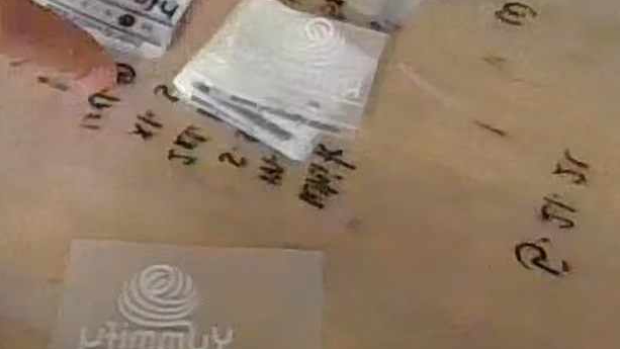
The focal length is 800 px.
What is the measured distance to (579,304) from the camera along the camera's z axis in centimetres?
26.8

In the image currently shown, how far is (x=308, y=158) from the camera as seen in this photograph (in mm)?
288

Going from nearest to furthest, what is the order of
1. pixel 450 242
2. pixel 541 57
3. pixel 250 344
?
pixel 250 344
pixel 450 242
pixel 541 57

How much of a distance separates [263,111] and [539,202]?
4.08 inches

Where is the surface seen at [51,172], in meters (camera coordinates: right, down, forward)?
(-0.092, -0.001, 0.281)

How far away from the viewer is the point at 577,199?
0.940 feet

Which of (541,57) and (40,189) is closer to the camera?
(40,189)

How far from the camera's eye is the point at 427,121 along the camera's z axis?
29.9 centimetres

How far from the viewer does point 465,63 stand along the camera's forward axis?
31.3 cm

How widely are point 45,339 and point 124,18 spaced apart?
12.6cm

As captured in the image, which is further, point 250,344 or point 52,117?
point 52,117

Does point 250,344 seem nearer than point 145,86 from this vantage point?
Yes

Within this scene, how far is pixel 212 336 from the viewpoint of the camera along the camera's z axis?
0.830 ft

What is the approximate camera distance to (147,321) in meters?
0.254

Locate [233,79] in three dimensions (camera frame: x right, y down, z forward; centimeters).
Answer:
(-2.8, -3.5, 29.3)

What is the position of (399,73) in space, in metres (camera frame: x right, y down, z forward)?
(0.034, -0.039, 0.308)

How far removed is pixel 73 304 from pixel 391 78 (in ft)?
0.466

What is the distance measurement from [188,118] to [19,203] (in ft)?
0.219

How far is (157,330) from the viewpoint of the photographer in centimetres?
25.3

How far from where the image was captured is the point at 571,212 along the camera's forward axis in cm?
28.4

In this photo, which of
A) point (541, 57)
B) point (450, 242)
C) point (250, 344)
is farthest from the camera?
point (541, 57)
